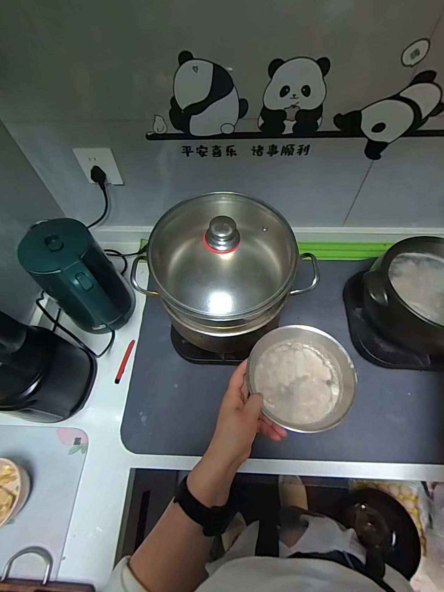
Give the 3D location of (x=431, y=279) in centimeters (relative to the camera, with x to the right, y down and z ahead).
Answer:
(44.4, -3.5, 59.4)

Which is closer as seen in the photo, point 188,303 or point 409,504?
point 188,303

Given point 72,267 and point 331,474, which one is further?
point 331,474

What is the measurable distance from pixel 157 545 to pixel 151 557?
0.01 metres

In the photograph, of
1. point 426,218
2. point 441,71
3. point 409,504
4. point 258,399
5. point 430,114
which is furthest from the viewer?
point 409,504

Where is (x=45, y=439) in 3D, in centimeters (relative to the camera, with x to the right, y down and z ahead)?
(-36.4, 29.5, 57.8)

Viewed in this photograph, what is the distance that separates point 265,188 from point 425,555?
1.45m

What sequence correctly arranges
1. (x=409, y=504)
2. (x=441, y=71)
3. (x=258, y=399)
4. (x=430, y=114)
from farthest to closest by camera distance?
(x=409, y=504) > (x=430, y=114) > (x=441, y=71) > (x=258, y=399)

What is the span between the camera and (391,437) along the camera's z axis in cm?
56.5

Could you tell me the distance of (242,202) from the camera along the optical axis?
1.716 ft

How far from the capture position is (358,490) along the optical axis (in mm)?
1179

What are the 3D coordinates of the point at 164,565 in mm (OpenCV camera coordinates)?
(-68, 318, 332)

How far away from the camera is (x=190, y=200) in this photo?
1.722 ft

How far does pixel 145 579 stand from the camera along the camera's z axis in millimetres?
328

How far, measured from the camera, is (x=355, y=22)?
0.89 metres

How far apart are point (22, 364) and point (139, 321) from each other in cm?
30.4

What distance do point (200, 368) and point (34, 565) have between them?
43.7 cm

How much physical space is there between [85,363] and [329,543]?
20.95 inches

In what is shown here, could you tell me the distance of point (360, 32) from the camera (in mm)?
898

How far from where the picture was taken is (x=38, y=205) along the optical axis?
0.79 m

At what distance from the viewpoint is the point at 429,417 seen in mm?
580

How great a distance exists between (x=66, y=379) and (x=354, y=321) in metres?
0.63

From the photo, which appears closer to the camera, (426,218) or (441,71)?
(441,71)
